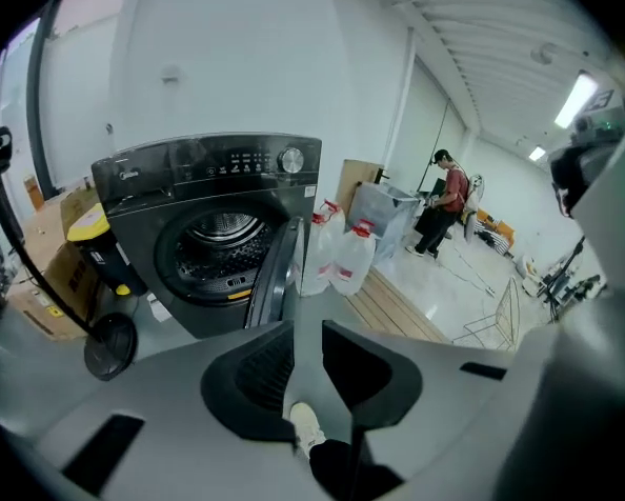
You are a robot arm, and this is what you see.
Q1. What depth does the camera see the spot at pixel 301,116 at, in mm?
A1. 906

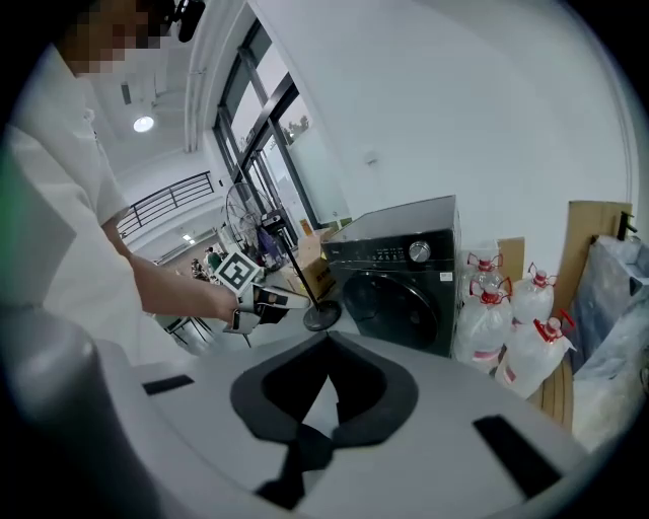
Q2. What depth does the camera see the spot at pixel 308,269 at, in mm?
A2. 1635

